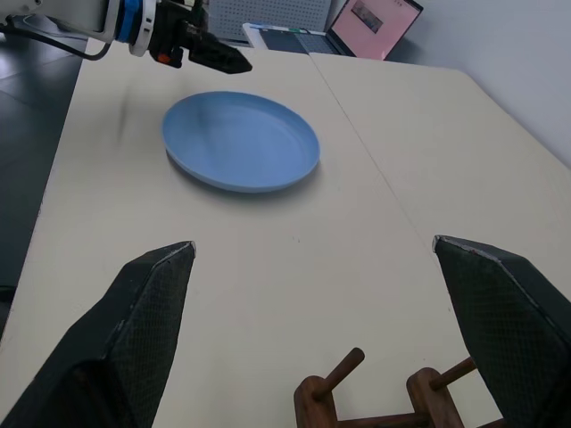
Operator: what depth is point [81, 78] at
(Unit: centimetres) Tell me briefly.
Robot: The depth of point [81, 78] is 45.9 cm.
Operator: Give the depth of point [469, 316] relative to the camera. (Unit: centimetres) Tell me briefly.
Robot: The distance from the camera to point [469, 316] is 8.6 cm.
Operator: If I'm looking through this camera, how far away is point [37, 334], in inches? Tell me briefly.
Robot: Point [37, 334] lies at roughly 10.0 in from the camera.
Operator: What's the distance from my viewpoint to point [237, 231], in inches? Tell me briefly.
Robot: The camera is separated from point [237, 231] by 14.0 in.
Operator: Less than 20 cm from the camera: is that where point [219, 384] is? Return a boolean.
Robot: false
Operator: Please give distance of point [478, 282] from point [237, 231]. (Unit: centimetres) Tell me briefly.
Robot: Point [478, 282] and point [237, 231] sit about 28.9 cm from each other.
